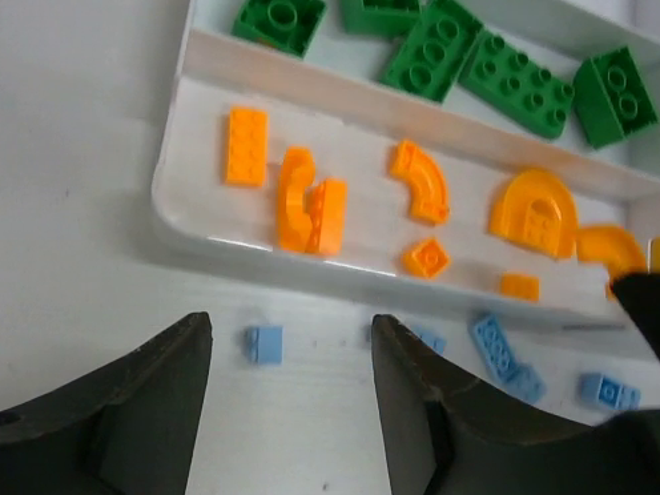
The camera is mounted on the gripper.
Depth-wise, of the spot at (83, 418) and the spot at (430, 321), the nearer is the spot at (83, 418).
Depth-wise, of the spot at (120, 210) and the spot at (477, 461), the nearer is the spot at (477, 461).
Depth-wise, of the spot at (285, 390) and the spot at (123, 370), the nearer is the spot at (123, 370).
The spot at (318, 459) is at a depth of 22cm.
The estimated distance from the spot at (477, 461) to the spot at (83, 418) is 5cm.
